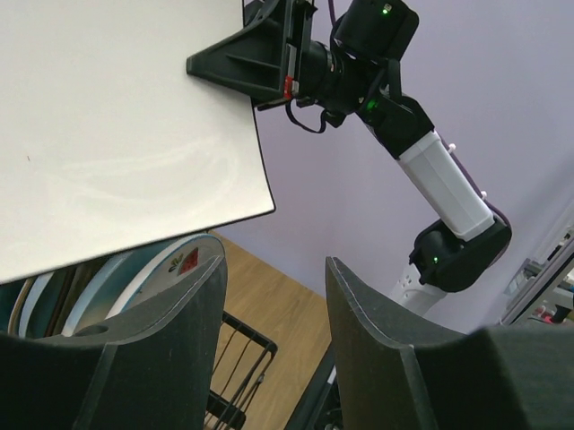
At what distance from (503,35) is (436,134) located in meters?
0.46

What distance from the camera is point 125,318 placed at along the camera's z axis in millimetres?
83

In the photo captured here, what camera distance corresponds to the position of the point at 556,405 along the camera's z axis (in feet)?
0.10

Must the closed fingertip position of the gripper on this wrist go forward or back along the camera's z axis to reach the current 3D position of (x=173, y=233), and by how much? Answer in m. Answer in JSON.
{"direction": "forward", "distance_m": 0.098}

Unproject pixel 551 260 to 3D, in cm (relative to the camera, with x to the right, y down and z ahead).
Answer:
(53.5, 8.4, 70.9)

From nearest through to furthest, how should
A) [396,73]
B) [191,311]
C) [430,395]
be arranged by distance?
[430,395]
[191,311]
[396,73]

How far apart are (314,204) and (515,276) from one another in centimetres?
51.3

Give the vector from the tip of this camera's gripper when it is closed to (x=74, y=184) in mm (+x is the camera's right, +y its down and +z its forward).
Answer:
(-120, -39, 55)

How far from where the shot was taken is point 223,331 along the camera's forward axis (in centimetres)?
75.2

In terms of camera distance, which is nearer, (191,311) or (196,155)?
(191,311)

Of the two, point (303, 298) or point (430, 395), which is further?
point (303, 298)

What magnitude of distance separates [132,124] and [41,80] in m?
0.06

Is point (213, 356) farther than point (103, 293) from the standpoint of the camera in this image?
No

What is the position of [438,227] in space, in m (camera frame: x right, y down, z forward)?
(0.223, 0.013, 0.525)

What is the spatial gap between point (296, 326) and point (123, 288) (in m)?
0.59

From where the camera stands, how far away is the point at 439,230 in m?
0.52

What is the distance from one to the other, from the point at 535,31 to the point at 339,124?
21.54 inches

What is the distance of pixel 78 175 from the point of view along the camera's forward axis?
8.15 inches

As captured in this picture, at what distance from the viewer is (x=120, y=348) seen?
2.23 inches

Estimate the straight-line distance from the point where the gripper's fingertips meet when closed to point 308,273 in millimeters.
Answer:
890

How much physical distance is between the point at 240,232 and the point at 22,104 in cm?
89.2

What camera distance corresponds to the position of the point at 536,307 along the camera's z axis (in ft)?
2.42

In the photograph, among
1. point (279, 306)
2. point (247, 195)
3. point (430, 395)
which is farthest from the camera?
point (279, 306)

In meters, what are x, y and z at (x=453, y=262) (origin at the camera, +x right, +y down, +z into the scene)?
(0.229, 0.061, 0.488)

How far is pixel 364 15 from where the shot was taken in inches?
13.48

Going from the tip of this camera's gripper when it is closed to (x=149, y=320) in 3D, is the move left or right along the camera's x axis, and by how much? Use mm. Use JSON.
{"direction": "left", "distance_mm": 26}

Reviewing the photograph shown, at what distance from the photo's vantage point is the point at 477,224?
1.536ft
